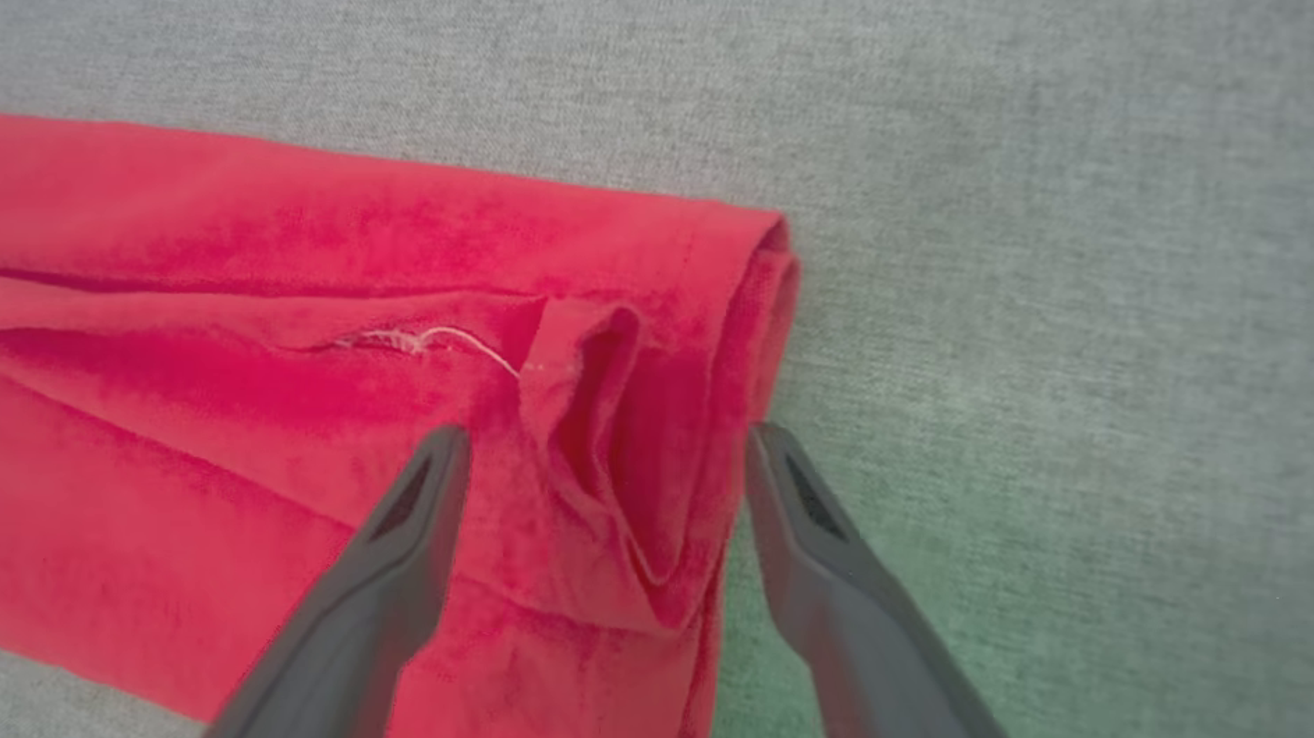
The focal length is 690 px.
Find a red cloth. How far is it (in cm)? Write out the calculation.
Position in the image: (63, 443)
Endpoints: (176, 709), (254, 140)
Size in the image = √((254 - 176)² + (709 - 140)²) = 574 px
True size ≈ 13.1 cm
Distance from the camera = focal length × true size / size in the image = 690 × 13.1 / 574 = 15.7 cm
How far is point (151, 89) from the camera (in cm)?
20.7
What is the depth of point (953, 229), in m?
0.140
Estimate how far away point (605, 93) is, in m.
0.167
